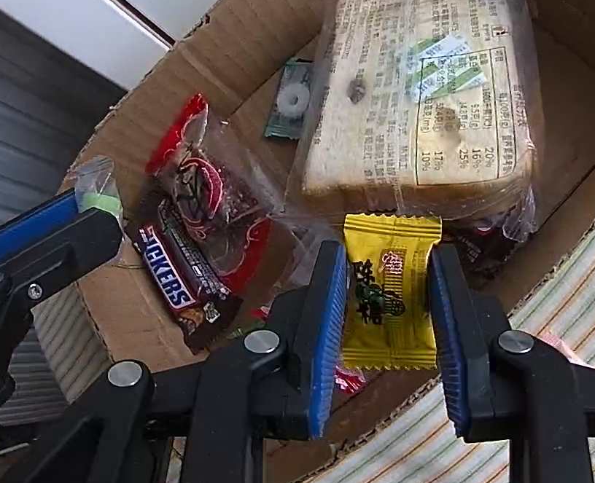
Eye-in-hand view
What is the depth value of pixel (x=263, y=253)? roughly 23 cm
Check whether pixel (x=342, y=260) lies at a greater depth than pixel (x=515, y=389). yes
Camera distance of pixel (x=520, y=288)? roughly 15 cm
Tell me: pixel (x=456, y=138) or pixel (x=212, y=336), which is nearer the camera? pixel (x=456, y=138)
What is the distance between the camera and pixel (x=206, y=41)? roughly 21 cm
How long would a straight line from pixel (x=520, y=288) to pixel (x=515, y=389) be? roughly 9 cm
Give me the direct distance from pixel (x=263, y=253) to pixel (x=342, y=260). roughly 12 cm
